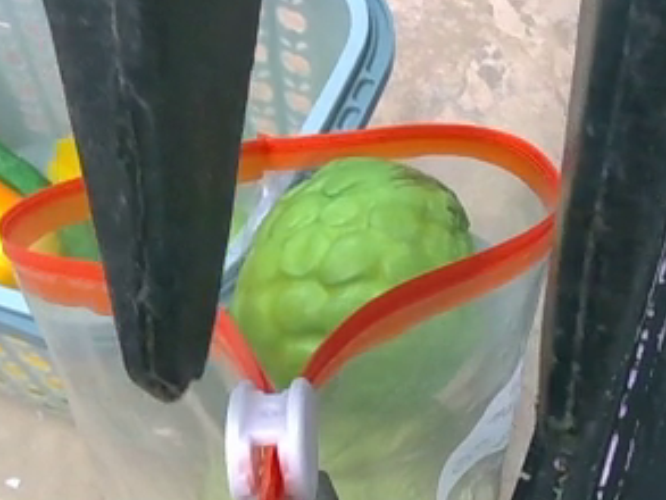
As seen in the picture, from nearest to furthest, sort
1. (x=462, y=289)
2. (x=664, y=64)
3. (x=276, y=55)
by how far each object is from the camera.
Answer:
(x=664, y=64) < (x=462, y=289) < (x=276, y=55)

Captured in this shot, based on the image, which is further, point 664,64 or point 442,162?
point 442,162

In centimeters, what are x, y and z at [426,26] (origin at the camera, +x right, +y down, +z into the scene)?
(6.2, -14.7, 60.5)

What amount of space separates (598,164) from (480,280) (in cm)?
7.9

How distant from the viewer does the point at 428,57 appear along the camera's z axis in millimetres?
587

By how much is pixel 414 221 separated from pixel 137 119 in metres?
0.156

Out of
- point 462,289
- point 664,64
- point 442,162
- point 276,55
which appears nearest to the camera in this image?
point 664,64

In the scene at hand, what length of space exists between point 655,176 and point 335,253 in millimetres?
153

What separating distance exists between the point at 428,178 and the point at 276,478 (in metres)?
0.146

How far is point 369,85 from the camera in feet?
1.097

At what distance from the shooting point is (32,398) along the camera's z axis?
1.412 feet

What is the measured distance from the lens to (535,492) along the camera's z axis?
421mm

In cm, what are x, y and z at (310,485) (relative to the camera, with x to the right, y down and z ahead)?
(-0.3, 3.1, 11.5)

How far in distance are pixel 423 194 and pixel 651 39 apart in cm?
16.8

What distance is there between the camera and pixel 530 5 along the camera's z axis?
2.004ft

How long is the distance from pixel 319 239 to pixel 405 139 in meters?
0.040

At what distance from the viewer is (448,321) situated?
0.512ft

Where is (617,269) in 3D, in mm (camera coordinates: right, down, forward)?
(26, 2, 81)

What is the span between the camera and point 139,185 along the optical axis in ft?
0.279

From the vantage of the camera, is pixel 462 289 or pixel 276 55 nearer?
pixel 462 289

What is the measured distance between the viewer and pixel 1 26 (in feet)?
1.590

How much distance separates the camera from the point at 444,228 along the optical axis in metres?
0.236
